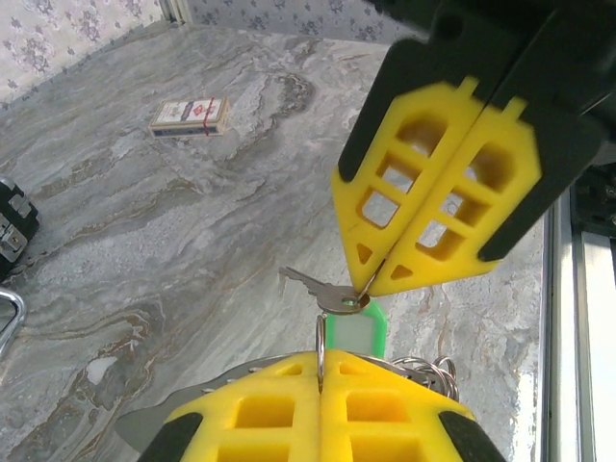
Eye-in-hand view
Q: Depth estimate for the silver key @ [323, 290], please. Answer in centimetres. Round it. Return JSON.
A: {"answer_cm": 12}
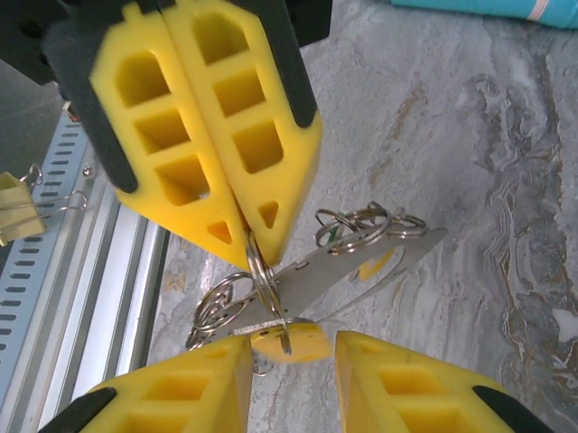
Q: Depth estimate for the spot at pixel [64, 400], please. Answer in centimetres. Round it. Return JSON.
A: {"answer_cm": 25}
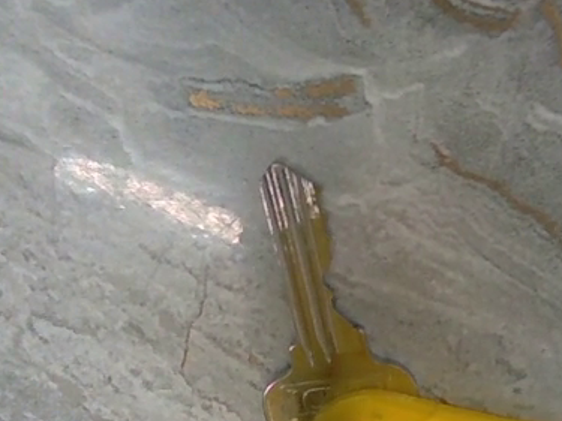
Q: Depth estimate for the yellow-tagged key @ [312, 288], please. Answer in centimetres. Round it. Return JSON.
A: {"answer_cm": 9}
